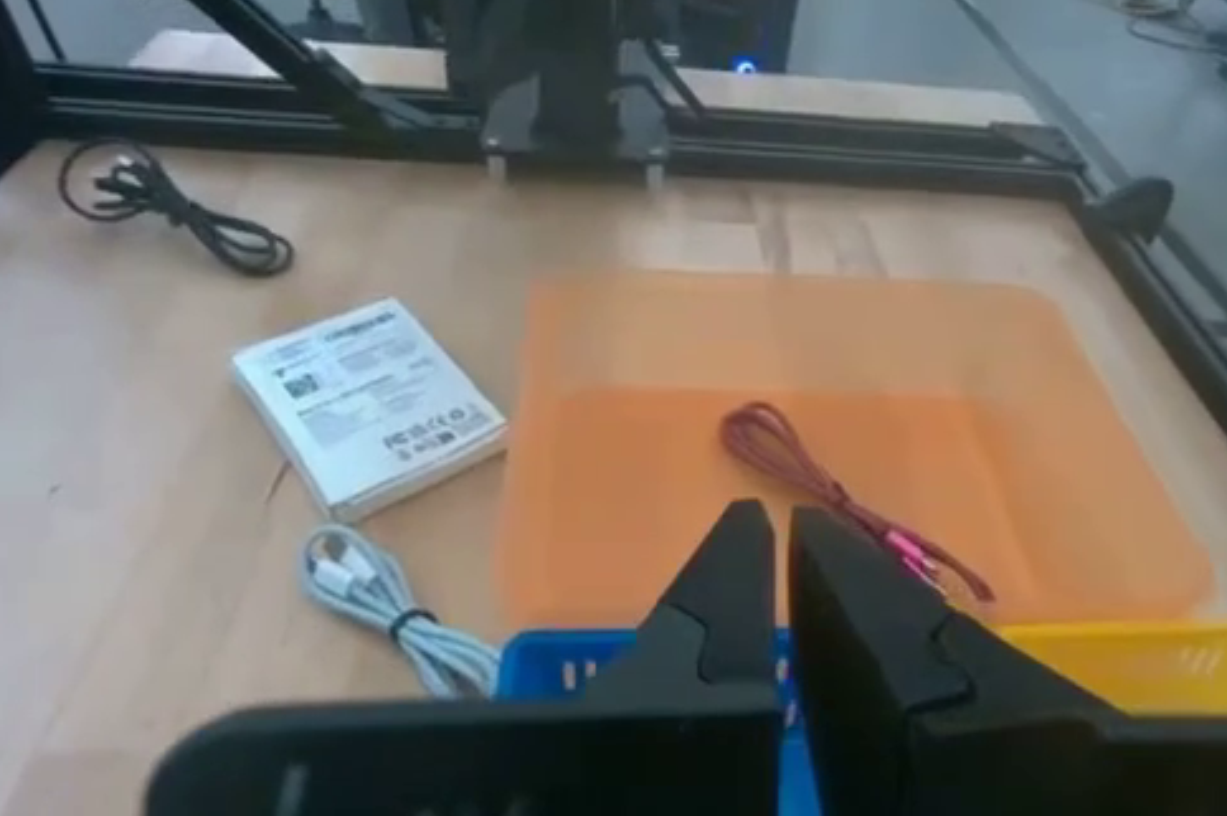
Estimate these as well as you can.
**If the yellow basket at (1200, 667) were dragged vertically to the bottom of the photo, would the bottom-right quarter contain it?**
Yes

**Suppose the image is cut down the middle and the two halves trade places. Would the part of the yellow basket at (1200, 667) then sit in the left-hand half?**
Yes

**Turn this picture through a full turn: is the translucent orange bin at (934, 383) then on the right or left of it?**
Right

